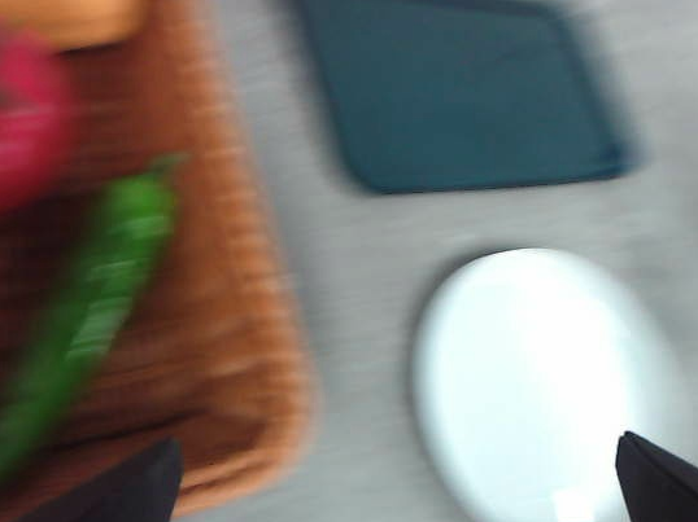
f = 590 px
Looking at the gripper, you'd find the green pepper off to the left in this shot.
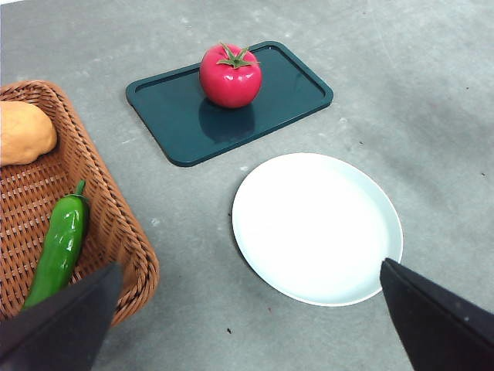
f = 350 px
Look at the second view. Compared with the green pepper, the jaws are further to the right in the image.
